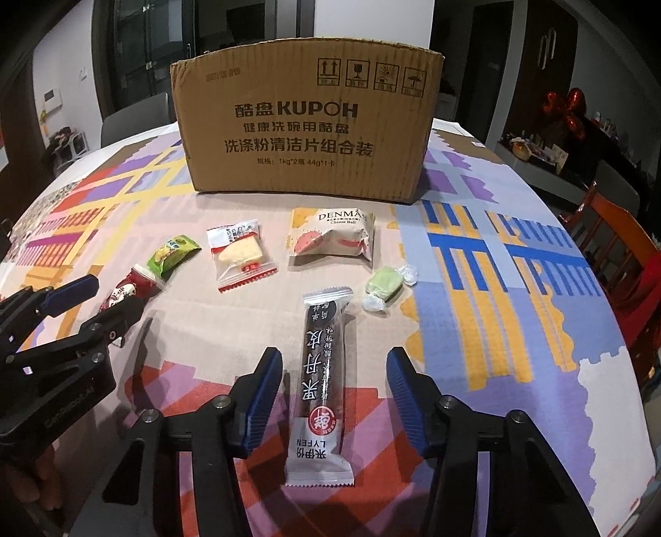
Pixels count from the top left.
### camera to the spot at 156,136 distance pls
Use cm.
47.1 centimetres or so.

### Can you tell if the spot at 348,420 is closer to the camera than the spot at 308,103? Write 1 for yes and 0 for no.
1

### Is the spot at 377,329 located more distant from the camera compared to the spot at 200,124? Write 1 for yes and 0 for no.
0

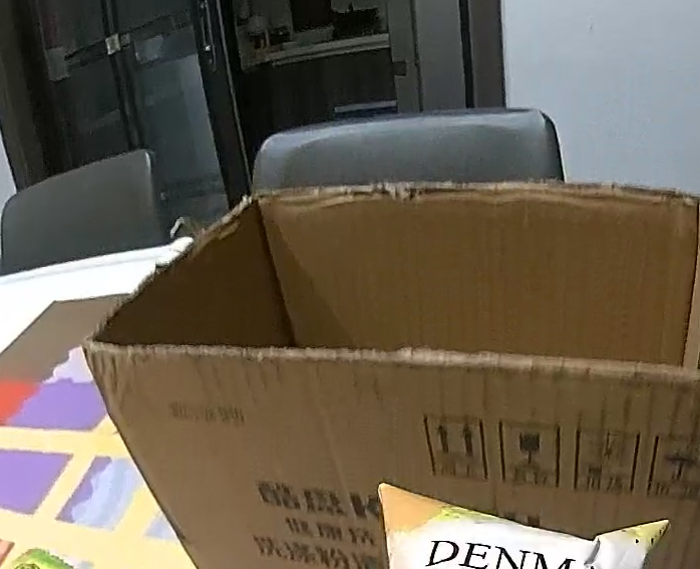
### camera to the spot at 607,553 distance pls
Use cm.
8.8 centimetres or so.

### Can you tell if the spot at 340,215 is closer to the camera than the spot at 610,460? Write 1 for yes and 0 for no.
0

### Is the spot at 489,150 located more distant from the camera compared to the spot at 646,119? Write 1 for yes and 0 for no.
0

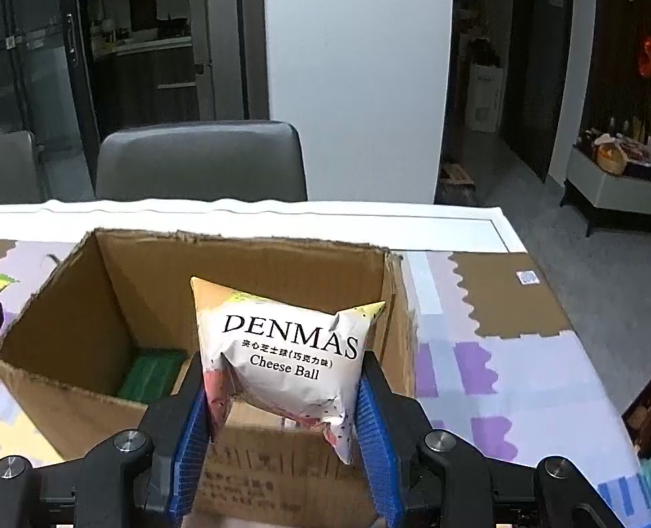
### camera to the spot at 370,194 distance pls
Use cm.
148.7 centimetres or so.

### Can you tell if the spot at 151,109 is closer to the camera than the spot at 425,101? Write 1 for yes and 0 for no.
0

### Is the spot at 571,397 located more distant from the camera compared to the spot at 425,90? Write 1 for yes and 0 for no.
0

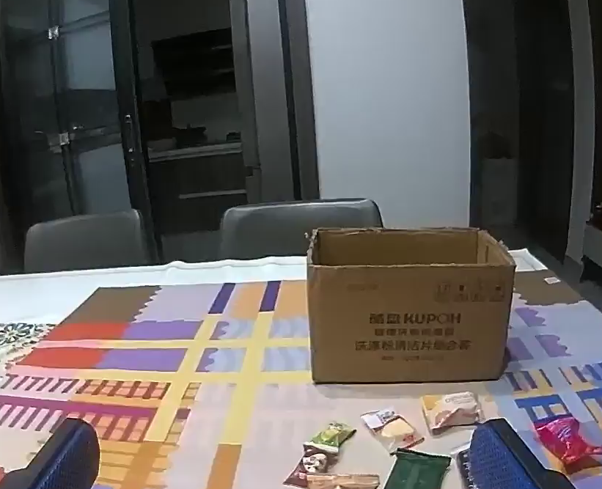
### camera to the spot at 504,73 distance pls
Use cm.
347.8 centimetres or so.

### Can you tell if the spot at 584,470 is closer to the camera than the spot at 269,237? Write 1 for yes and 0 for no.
1

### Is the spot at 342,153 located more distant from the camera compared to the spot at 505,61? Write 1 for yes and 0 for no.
0

